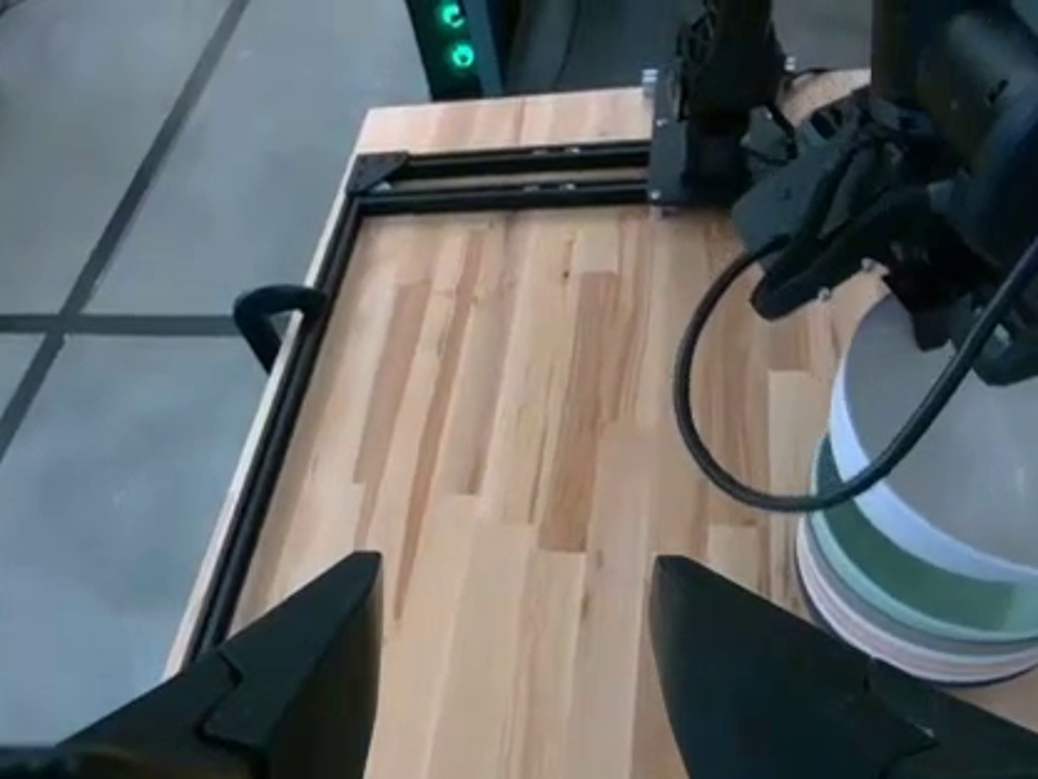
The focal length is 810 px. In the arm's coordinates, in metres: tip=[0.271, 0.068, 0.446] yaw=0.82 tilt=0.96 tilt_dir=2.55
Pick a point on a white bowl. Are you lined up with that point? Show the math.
White bowl: pixel (1024, 449)
Where the gripper would land if lowered vertically: below the image
Error right in the image ≈ 0.206 m
Error up in the image ≈ 0.173 m
Image right, in the arm's axes = (cos(yaw), sin(yaw)) = (cos(0.82), sin(0.82)) = (0.682, 0.731)
Image up, in the arm's axes = (-sin(yaw), cos(yaw)) = (-0.731, 0.682)
Move = error right × image right + error up × image up = 0.206 × (0.682, 0.731) + 0.173 × (-0.731, 0.682) = (0.014, 0.269) m
New position = tip + move = (0.271, 0.068) + (0.014, 0.269) = (0.285, 0.337) m
Length of the move = √(0.014² + 0.269²) = 0.269 m
Lined up (within 0.02 m)? 0.269 ≥ 0.02, so no
